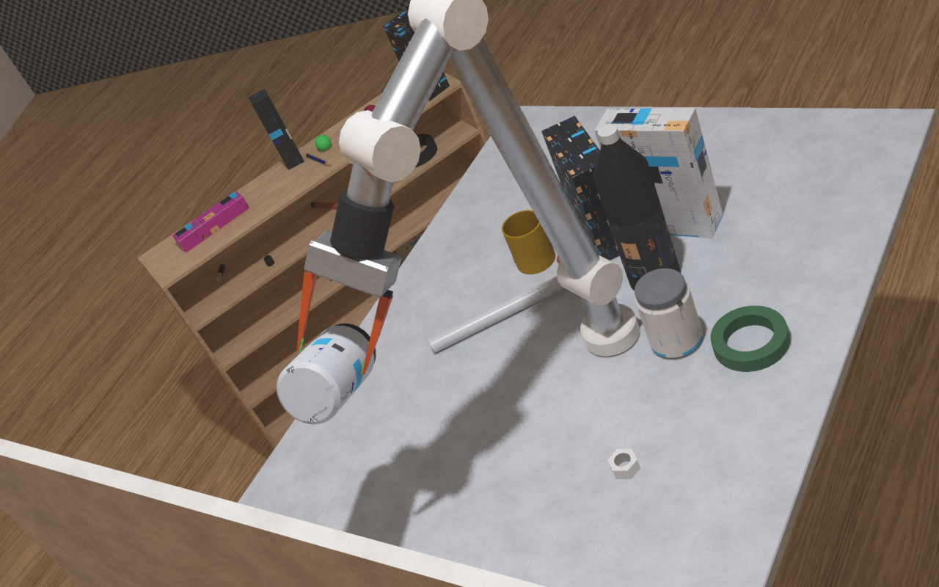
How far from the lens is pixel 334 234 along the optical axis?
56.35 inches

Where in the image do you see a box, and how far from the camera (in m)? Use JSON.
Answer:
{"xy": [579, 180], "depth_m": 1.882}

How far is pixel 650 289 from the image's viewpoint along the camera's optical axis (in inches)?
68.16

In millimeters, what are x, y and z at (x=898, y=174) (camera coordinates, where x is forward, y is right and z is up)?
(1908, 714, 198)

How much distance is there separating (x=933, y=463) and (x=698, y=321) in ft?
3.476

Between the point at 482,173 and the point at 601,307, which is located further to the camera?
the point at 482,173

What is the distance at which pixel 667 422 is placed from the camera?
169.6cm

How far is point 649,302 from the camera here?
67.39 inches

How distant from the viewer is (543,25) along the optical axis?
4.494m

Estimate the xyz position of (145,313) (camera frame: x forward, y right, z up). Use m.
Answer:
(3.991, -1.128, -0.070)

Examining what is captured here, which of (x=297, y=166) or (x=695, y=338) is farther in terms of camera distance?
(x=297, y=166)

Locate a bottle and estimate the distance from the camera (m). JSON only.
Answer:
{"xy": [632, 208], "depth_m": 1.779}

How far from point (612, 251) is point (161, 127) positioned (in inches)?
136.30

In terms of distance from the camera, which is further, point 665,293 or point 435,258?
point 435,258

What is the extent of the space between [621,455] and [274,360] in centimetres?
159.0

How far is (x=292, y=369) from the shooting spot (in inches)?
57.21

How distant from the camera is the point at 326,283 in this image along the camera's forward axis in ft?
9.785

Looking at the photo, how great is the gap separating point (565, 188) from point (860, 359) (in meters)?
1.132

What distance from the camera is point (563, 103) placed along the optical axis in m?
4.051
